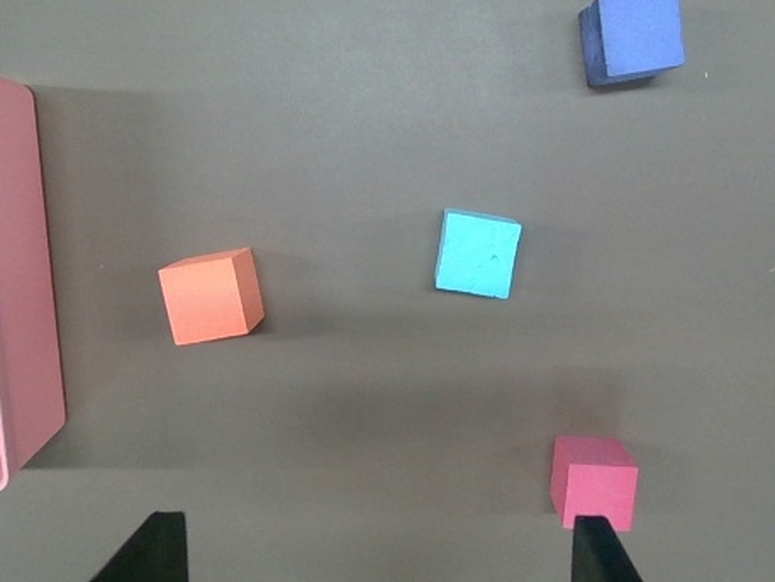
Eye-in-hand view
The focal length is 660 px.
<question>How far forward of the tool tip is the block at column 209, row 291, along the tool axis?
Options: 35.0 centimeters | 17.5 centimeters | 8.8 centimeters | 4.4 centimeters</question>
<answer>35.0 centimeters</answer>
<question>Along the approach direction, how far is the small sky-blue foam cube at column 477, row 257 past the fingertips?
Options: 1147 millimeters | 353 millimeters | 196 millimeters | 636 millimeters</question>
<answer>353 millimeters</answer>
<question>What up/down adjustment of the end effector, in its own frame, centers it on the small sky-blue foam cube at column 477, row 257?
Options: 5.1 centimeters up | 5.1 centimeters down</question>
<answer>5.1 centimeters up</answer>
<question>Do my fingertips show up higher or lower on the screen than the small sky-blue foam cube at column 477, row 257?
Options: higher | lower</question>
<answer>lower</answer>
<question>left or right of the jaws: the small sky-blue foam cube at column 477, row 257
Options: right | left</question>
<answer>right</answer>
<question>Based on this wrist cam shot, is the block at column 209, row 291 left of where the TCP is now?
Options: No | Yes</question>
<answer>Yes</answer>
